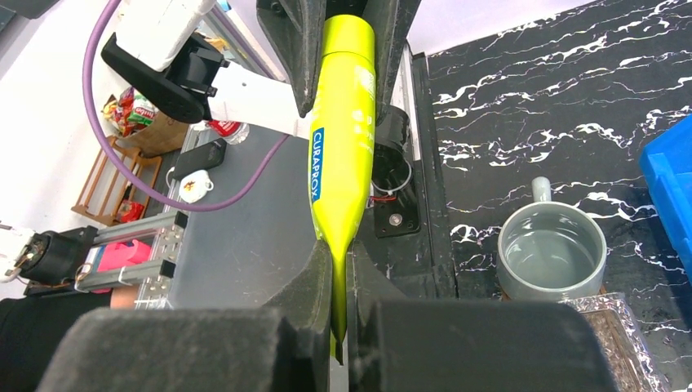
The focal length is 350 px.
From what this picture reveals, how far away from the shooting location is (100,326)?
0.108 feet

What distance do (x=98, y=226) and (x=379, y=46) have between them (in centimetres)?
246.7

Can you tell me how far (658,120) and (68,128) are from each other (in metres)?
2.584

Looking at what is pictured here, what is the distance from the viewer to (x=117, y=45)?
36.4 centimetres

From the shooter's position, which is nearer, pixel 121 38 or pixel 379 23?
pixel 379 23

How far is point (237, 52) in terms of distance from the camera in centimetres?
68.6

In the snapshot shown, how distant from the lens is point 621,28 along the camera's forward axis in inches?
20.96

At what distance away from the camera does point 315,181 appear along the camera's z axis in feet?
0.459

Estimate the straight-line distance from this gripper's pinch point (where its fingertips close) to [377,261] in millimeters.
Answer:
386

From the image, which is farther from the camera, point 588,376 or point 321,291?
point 321,291

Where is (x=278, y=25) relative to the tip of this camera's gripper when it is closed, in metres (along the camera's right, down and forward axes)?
(-0.028, -0.110, 0.038)

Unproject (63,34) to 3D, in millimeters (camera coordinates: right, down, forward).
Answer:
(-1649, -959, 2037)

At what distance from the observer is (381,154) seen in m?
0.460

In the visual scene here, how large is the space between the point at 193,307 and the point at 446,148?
0.517m

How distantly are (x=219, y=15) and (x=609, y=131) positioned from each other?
656mm

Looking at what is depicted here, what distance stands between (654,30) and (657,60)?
0.195 feet

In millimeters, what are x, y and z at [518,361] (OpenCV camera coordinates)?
(15, 14, 31)

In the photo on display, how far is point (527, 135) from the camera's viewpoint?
516 mm

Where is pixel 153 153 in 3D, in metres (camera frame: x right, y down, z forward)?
(-1.269, -0.301, 2.315)

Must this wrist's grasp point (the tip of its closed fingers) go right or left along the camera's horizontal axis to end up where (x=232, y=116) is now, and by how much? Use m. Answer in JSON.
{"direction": "left", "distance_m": 0.138}

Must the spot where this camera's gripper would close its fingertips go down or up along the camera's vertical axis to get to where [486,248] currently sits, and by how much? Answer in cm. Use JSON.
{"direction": "down", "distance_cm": 4.7}

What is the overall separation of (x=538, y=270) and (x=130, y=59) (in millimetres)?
503

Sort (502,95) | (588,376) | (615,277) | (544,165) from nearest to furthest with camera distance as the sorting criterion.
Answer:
(588,376) < (615,277) < (544,165) < (502,95)

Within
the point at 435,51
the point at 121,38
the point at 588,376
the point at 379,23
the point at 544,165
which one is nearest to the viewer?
the point at 588,376

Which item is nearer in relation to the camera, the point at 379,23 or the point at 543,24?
the point at 379,23

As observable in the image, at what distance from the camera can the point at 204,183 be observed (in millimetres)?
755

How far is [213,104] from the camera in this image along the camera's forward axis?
0.435 m
